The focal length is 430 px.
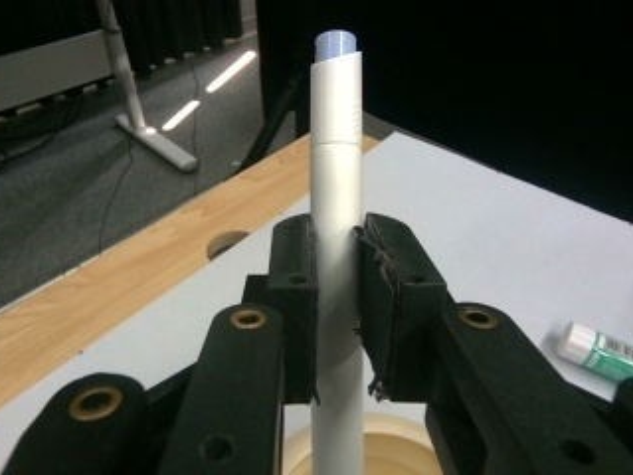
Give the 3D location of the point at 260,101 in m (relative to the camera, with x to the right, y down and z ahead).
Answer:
(-0.252, -0.603, 1.902)

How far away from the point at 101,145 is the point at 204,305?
155.5 centimetres

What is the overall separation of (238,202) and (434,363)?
1.259ft

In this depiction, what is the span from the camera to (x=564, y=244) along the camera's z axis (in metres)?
0.383

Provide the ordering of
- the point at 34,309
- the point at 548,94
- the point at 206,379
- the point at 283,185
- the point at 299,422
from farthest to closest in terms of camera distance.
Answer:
the point at 548,94 > the point at 283,185 > the point at 34,309 > the point at 299,422 > the point at 206,379

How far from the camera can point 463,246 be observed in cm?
37.6

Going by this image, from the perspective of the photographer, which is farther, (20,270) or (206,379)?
(20,270)

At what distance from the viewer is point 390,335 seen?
0.078 m

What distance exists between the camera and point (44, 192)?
55.17 inches

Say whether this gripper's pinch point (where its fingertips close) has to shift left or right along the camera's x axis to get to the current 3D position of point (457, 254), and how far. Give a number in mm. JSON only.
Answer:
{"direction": "right", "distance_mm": 115}

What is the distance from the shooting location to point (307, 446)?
0.156 m

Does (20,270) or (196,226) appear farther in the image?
(20,270)

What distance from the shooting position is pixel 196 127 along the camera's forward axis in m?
1.732

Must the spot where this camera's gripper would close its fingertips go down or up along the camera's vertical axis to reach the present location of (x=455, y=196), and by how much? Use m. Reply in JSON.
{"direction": "up", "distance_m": 0.047}

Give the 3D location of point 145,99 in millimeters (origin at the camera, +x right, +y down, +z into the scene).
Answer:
(-774, -621, 1902)

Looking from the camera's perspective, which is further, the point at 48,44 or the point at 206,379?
the point at 48,44

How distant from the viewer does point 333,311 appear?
0.100 meters

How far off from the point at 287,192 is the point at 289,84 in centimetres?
104.8

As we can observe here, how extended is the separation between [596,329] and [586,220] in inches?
5.13

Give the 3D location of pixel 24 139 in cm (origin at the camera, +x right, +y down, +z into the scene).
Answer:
(-115.5, -38.8, 163.8)

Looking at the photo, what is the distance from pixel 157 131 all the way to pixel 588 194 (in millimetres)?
1518

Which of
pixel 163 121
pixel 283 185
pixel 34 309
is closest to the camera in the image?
pixel 34 309

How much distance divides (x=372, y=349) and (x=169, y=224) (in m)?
0.363

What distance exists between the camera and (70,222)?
129.9 centimetres

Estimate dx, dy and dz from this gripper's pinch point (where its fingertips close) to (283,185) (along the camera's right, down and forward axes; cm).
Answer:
(-4.0, -6.5, 35.3)

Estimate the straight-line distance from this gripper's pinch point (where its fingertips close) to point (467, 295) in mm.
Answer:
251

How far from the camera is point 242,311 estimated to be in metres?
0.074
